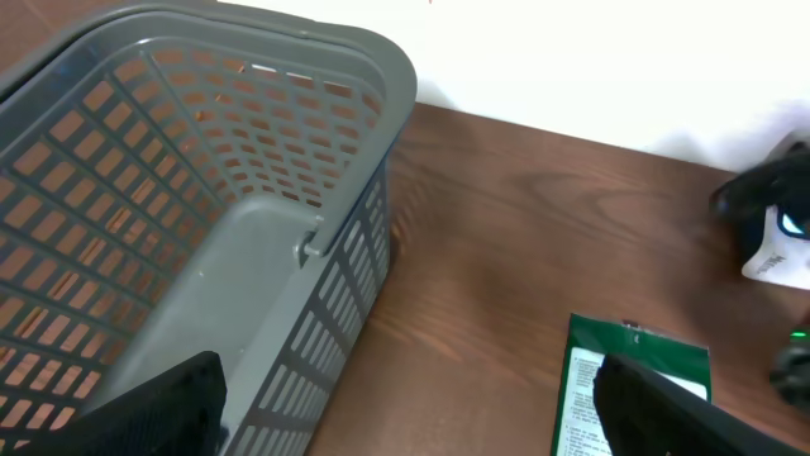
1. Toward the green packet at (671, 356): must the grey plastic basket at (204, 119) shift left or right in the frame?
right
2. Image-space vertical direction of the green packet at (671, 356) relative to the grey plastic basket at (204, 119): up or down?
down
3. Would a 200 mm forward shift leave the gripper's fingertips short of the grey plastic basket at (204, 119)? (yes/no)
yes
